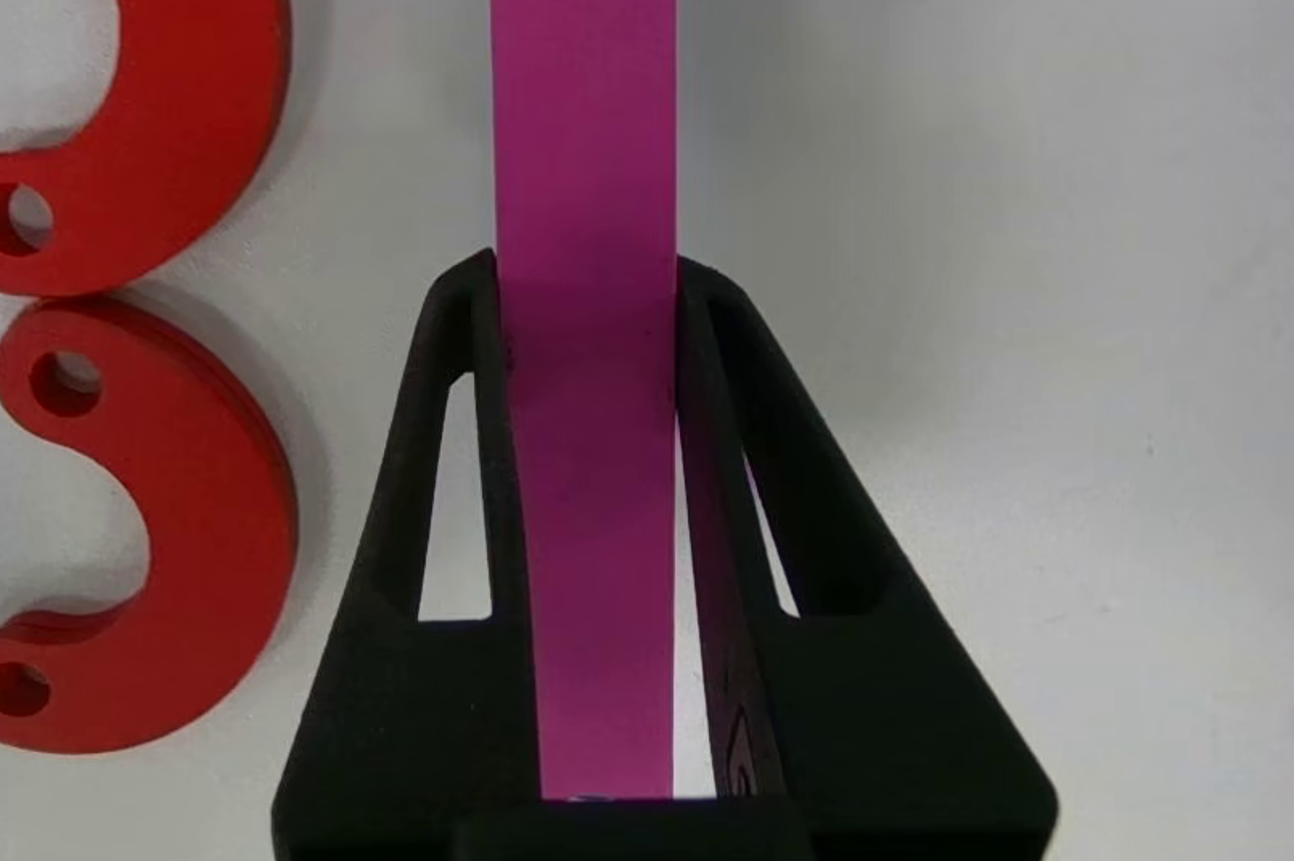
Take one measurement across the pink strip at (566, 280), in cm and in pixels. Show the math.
Physical size ≈ 1.9 cm
Endpoints: (499, 282), (676, 278)
Apparent size = √((676 - 499)² + (282 - 278)²) = 177 px
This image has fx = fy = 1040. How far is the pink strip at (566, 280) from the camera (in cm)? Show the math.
Distance = focal length · physical size / apparent size = 1040 · 1.9 / 177 = 11.2 cm
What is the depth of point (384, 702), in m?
0.073
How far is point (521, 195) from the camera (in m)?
0.111
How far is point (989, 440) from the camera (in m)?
0.153
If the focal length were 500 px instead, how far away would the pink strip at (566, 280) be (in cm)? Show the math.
Distance = focal length · physical size / apparent size = 500 · 1.9 / 177 = 5.4 cm
